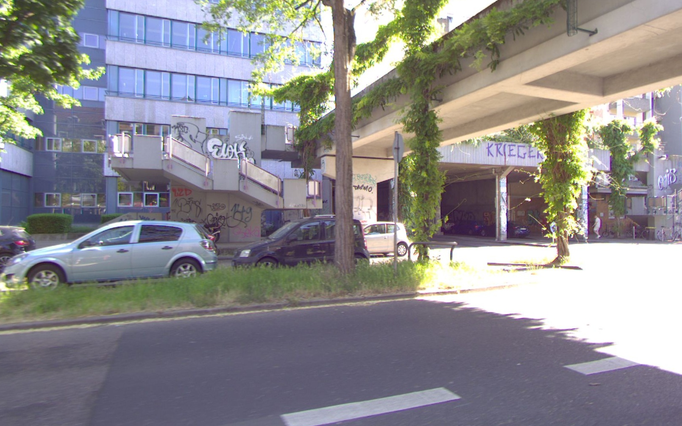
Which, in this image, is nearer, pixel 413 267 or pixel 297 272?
pixel 297 272

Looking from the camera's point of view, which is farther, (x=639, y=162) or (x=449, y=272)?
(x=639, y=162)

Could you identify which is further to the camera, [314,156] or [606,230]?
[606,230]

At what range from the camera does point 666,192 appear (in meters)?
30.4

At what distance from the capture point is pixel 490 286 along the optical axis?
29.3 ft

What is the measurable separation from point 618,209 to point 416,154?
28.2 metres

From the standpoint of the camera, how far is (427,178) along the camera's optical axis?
39.3ft

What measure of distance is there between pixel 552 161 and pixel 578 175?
1.03 m

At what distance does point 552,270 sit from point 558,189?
372 centimetres

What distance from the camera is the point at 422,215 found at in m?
12.0

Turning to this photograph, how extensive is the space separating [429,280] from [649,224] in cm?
3038

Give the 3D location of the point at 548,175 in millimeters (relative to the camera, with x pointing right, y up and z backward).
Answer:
(7118, 1232, -14392)

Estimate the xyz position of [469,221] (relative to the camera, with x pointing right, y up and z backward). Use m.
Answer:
(12.12, -0.77, -39.63)

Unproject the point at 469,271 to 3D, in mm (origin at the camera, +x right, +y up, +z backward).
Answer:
(2876, -1249, -9411)

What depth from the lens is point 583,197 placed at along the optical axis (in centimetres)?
3153

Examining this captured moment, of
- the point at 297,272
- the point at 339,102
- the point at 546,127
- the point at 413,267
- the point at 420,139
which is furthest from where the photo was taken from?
the point at 546,127

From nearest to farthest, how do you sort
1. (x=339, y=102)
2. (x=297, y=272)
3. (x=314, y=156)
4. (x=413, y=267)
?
1. (x=297, y=272)
2. (x=339, y=102)
3. (x=413, y=267)
4. (x=314, y=156)

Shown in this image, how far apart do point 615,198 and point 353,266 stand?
101ft

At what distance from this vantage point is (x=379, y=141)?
21.9 m

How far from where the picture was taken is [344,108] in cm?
851

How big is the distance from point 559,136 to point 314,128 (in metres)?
10.5

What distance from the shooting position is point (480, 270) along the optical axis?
958 cm

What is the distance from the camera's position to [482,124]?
15763 mm
